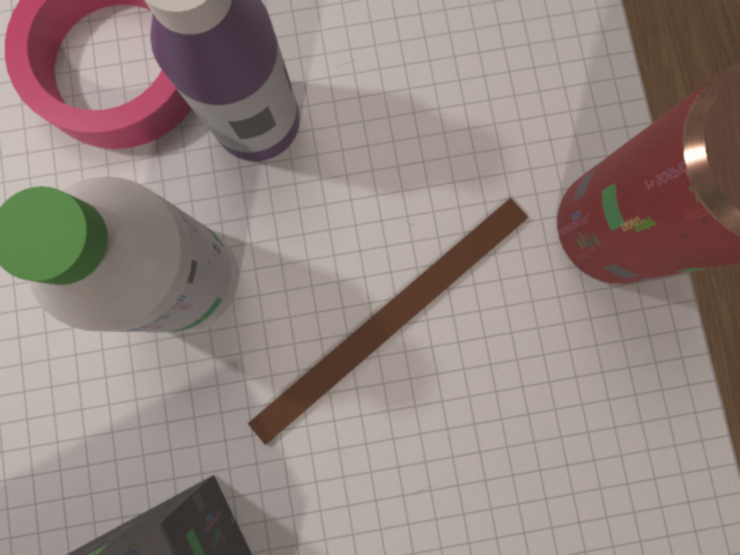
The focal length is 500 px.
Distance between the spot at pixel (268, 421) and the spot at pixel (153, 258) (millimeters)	120
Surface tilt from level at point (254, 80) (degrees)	89
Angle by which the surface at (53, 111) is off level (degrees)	0
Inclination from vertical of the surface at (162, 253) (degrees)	35
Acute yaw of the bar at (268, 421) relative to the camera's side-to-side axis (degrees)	41
